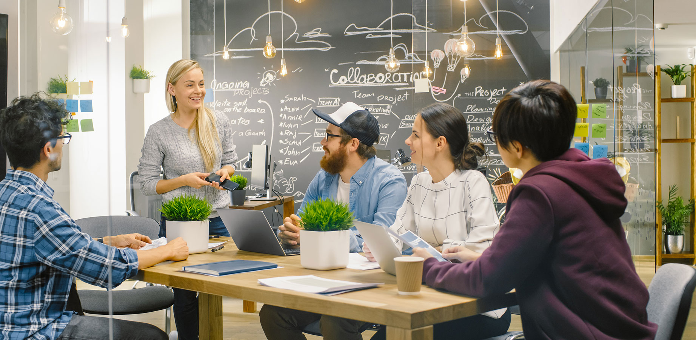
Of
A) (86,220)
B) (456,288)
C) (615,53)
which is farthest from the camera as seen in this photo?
(615,53)

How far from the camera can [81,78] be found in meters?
1.74

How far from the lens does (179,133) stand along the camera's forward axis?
2.54 metres

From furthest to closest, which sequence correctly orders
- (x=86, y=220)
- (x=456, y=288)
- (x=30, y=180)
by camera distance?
(x=86, y=220) > (x=30, y=180) > (x=456, y=288)

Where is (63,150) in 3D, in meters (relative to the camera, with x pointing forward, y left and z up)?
(1.68, 0.88, 0.06)

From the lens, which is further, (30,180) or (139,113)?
(139,113)

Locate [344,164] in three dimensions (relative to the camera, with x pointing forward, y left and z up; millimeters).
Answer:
(2273, 15, 21)

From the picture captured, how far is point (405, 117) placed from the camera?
6160 millimetres

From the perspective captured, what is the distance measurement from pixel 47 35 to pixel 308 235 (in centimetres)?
126

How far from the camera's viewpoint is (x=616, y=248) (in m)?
1.15

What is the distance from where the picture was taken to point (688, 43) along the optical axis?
6.47m

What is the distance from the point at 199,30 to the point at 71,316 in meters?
3.51

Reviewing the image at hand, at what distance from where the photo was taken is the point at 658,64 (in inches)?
255

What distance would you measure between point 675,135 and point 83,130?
675 centimetres

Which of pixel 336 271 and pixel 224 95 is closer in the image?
pixel 336 271

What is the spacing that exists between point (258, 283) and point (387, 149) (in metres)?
4.93

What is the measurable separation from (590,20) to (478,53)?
196 cm

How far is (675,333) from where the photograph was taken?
119cm

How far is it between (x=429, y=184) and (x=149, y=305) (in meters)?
1.29

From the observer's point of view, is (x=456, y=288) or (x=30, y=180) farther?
(x=30, y=180)

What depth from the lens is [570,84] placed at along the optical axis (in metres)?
4.87

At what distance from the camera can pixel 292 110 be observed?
6.40 meters

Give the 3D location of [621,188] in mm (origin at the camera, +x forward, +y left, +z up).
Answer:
(1169, -586, -39)
